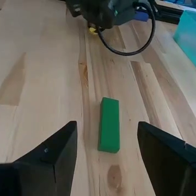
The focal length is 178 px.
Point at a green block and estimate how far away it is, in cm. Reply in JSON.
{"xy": [108, 124], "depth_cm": 22.1}
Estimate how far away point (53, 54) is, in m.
0.309
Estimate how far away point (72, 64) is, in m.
0.303
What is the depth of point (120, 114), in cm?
25.3
